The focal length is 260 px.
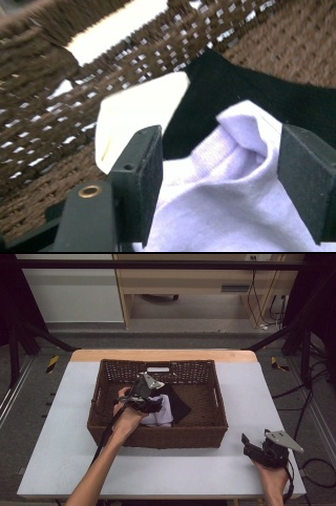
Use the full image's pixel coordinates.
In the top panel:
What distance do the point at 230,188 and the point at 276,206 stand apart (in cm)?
2.2

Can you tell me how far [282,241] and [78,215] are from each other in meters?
0.107

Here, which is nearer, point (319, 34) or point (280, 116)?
point (280, 116)

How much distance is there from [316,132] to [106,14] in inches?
6.36

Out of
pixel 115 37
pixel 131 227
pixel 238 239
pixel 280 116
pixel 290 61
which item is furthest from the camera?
pixel 290 61

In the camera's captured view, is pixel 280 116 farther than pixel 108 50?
No

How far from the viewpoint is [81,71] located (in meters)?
0.189

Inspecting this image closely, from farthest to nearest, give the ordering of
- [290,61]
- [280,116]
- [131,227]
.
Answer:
[290,61]
[280,116]
[131,227]

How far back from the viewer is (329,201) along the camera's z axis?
6.5cm

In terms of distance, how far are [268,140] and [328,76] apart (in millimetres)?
134

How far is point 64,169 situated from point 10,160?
39 millimetres

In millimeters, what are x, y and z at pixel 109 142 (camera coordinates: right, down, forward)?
(-44, 13, 202)

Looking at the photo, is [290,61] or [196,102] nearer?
[196,102]

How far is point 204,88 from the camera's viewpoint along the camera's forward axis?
172 mm

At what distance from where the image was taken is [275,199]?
0.104 meters

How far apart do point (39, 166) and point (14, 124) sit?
0.054m

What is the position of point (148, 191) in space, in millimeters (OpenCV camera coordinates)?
(-6, 21, 84)

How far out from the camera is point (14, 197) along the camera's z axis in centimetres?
22.6

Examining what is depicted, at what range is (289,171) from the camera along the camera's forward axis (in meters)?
0.088

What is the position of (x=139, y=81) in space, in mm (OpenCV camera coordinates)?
(-22, -37, 217)

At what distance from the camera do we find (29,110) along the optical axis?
0.189 metres

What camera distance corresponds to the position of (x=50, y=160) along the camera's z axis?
0.231 metres

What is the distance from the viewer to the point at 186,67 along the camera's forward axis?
21.7 cm
